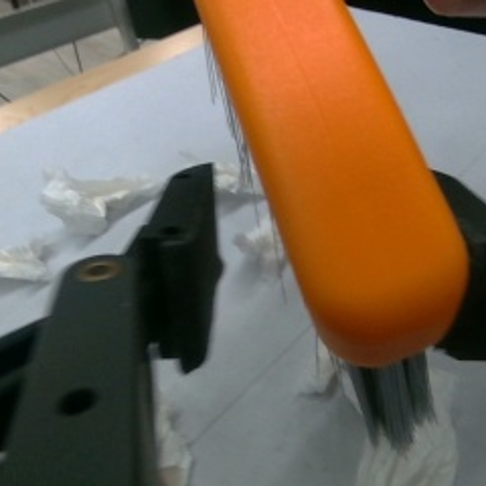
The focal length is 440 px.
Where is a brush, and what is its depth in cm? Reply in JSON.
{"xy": [369, 233], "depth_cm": 7.0}
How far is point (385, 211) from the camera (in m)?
0.072
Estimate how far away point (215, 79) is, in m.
0.381
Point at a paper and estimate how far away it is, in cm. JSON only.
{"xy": [84, 201], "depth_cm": 24.1}
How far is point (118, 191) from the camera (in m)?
0.256
